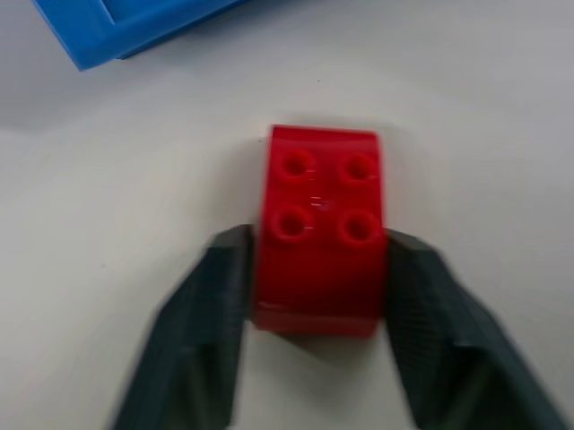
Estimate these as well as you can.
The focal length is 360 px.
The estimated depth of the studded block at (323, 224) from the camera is 8.7 centimeters.
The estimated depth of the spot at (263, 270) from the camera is 8.7 centimeters.
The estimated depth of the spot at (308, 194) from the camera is 9.0 centimeters.
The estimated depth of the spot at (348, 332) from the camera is 8.8 centimeters.
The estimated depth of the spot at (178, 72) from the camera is 12.6 centimeters.
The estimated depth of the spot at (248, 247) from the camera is 9.2 centimeters.
